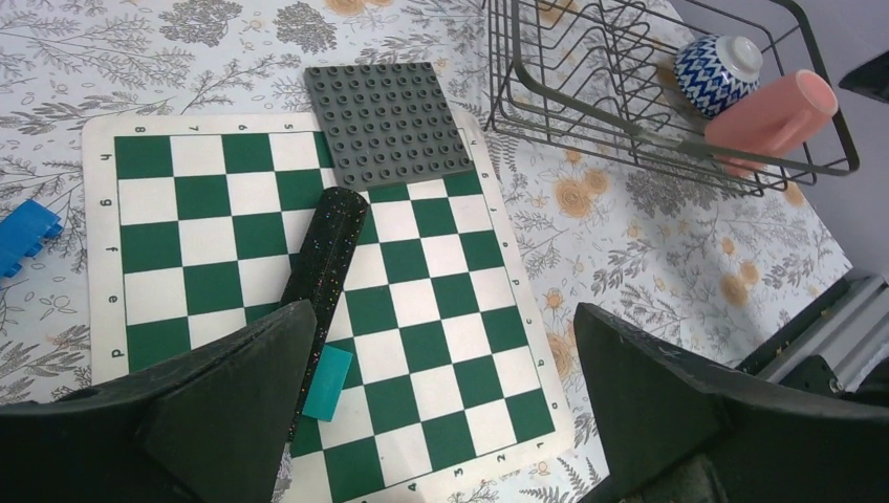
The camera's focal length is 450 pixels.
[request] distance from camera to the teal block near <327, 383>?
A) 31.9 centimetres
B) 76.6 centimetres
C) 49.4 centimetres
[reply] A
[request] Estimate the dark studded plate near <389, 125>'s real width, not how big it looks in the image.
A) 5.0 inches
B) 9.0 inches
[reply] A
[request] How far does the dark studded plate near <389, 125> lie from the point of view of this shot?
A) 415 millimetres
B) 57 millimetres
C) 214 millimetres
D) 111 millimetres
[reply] A
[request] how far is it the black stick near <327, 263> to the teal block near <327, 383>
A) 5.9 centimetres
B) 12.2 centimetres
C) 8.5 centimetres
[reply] C
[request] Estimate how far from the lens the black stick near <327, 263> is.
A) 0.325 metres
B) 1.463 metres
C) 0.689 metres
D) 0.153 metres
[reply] A
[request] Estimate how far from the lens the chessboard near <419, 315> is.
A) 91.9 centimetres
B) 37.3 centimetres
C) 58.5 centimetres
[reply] B
